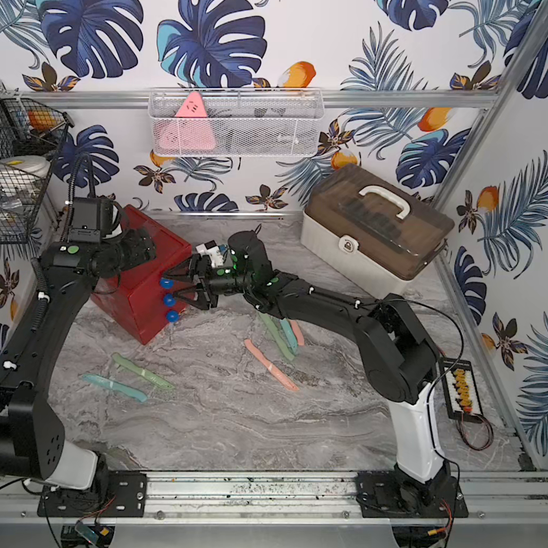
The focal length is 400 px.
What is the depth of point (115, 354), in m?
0.947
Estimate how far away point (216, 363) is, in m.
0.934
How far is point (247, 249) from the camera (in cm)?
71.6
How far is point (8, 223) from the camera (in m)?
0.847
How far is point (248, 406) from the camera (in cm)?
87.3
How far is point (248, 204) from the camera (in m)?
1.260
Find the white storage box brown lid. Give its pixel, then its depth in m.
(355, 214), 0.946 m
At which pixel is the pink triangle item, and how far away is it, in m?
(190, 134), 0.894 m
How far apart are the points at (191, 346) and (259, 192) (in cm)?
52.8
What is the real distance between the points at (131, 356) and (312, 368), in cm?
43.1
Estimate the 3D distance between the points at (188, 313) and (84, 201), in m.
0.478
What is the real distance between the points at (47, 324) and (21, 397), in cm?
9.7
